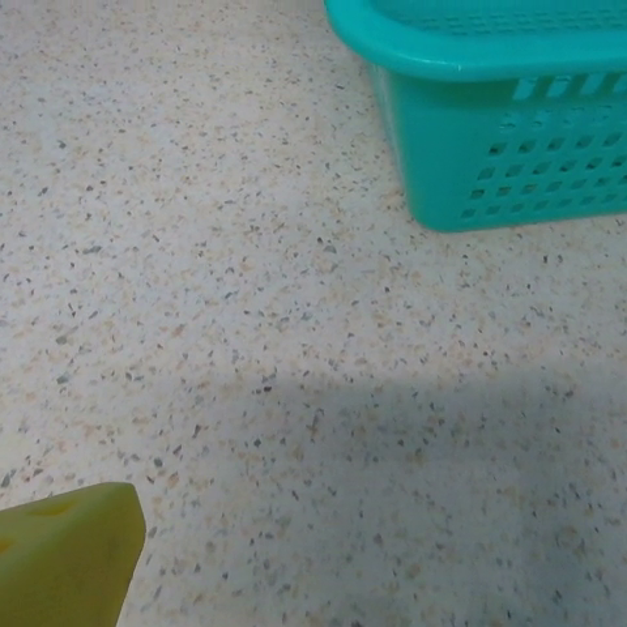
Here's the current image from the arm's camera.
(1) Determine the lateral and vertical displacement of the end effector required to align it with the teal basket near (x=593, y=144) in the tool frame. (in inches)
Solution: 2.8 inches right, 1.9 inches up.
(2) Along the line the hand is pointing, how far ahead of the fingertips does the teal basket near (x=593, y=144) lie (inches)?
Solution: 4.6 inches.
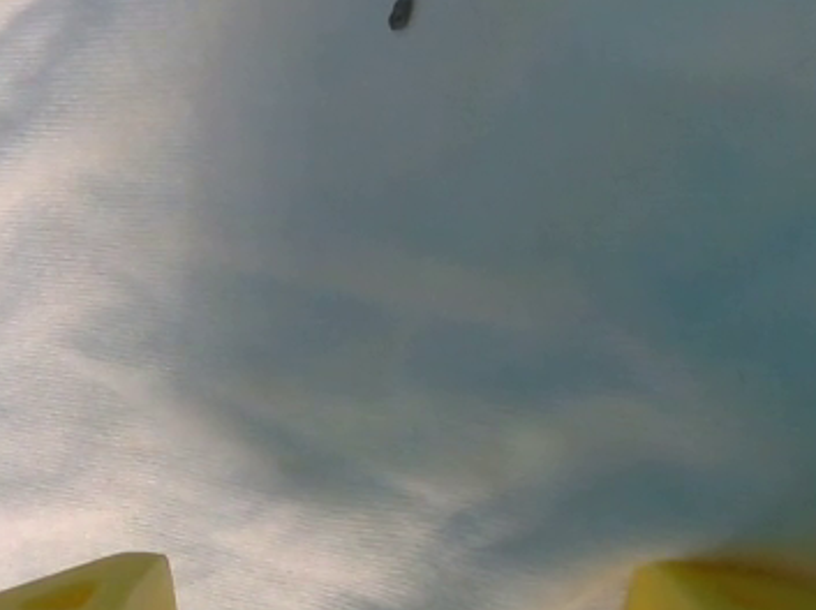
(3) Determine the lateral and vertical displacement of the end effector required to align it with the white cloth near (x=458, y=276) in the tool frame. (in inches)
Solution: 0.2 inches right, 1.1 inches up.
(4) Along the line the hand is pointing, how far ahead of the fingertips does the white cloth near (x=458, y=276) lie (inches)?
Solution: 0.7 inches.
